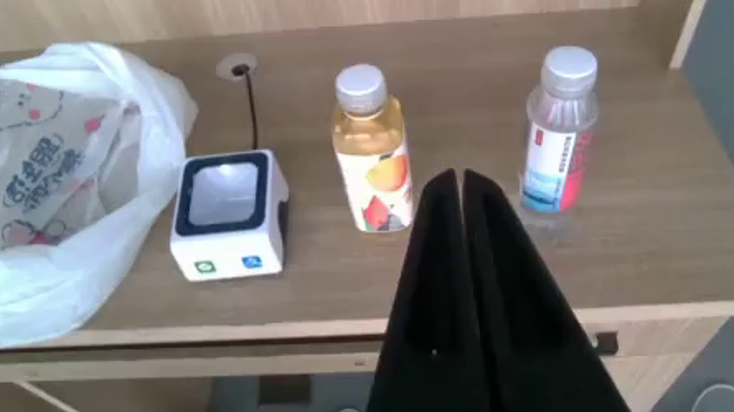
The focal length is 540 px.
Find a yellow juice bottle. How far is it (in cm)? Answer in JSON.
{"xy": [368, 150], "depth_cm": 44.4}
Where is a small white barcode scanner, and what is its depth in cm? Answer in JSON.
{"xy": [228, 215], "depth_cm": 50.4}
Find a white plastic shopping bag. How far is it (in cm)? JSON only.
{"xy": [27, 201], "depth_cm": 59.3}
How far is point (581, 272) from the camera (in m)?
0.523
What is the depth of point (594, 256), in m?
0.533
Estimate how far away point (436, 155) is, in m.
0.623
